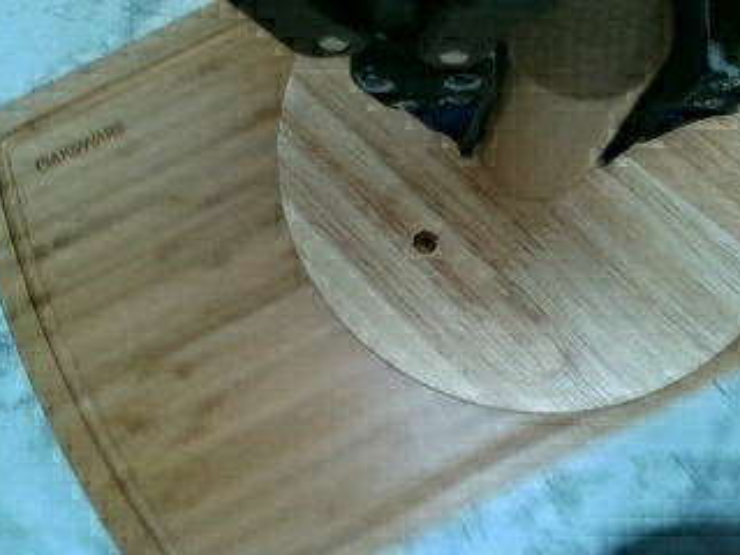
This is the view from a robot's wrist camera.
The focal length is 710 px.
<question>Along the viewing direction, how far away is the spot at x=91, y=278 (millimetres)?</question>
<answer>367 millimetres</answer>
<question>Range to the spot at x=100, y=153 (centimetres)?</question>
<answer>37.4 centimetres</answer>
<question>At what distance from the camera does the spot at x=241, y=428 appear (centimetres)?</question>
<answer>35.5 centimetres</answer>
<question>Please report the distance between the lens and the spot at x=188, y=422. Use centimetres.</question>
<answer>35.7 centimetres</answer>
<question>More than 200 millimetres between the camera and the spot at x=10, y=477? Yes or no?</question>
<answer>yes</answer>
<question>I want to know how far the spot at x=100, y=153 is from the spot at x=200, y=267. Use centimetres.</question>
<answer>8.0 centimetres</answer>
